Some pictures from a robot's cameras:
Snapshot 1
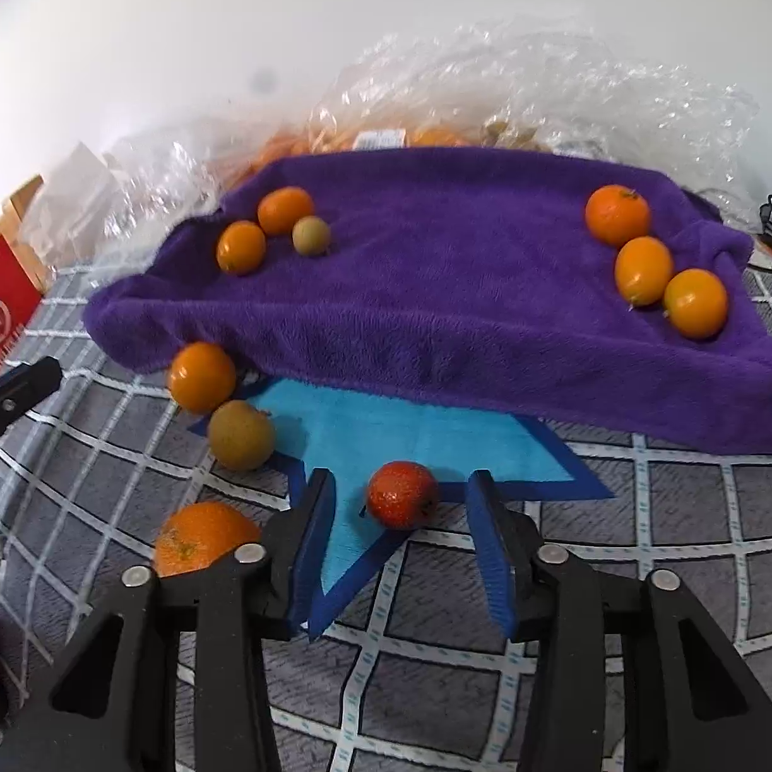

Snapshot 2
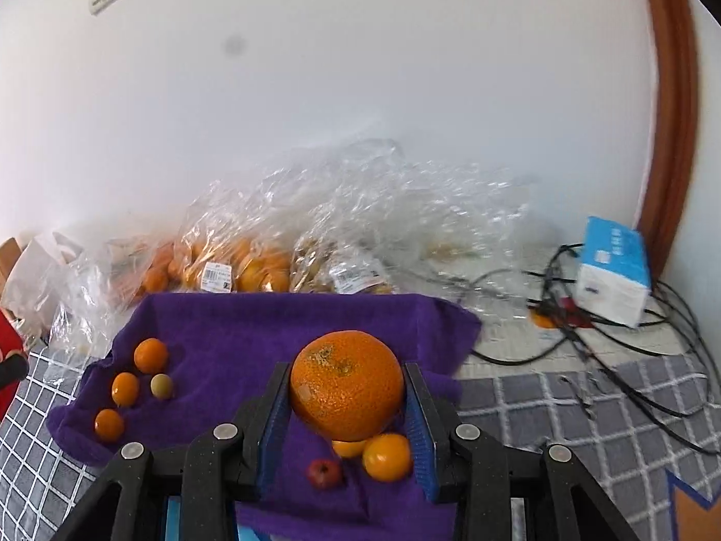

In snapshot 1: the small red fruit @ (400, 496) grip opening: 0.020 meters.
